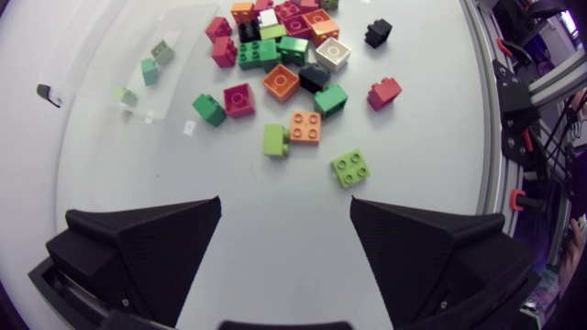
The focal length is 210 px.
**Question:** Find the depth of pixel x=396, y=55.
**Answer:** ~23.9 centimeters.

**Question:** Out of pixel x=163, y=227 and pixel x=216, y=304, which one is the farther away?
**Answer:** Pixel x=216, y=304.

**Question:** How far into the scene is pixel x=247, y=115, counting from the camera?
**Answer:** ~24.9 centimeters.

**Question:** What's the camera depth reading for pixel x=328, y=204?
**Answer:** ~22.0 centimeters.

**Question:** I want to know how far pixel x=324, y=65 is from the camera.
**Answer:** ~24.5 centimeters.

